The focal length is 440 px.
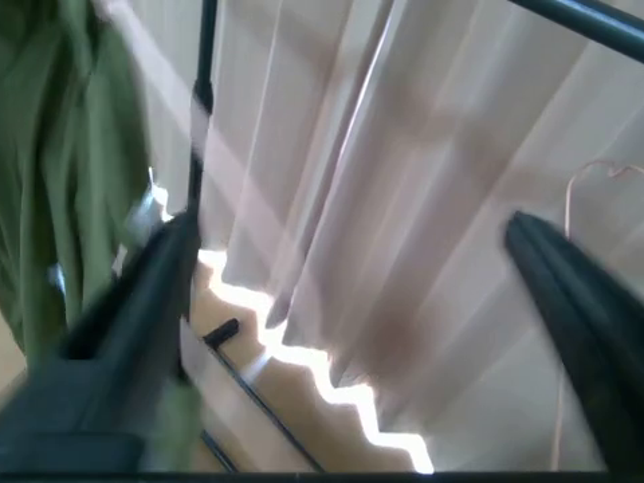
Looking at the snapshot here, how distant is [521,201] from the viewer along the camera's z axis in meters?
0.567

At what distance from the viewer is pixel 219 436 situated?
1015 millimetres

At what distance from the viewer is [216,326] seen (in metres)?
1.180

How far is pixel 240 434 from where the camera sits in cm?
101.5
